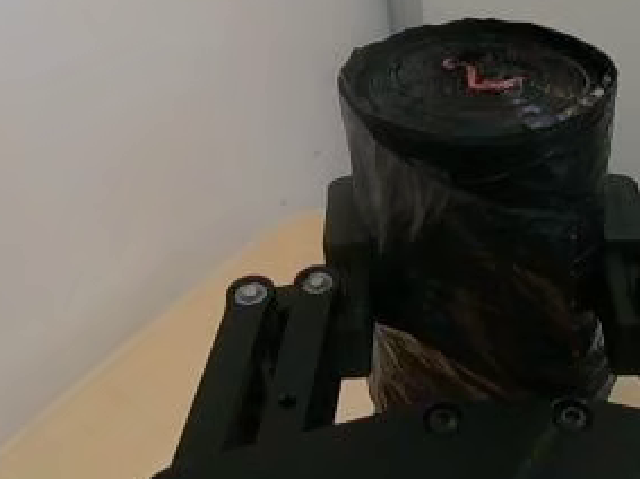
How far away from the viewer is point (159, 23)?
0.55 metres

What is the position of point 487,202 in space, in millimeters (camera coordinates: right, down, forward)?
(28, -6, 145)

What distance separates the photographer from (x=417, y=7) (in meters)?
0.77

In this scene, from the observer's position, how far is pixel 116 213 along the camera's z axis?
557mm

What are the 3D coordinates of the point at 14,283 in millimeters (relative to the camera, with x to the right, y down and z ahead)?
(-162, 22, 513)

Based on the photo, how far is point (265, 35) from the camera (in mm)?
645

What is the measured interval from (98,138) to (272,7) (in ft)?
0.60

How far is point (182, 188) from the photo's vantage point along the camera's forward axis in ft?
1.97

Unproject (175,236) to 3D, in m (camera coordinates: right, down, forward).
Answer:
(-0.092, -0.004, 0.606)

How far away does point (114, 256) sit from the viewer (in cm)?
56.3

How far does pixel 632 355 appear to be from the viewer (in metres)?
0.15

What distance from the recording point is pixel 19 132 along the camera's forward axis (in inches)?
19.20

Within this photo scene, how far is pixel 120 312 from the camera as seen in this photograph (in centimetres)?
58.0
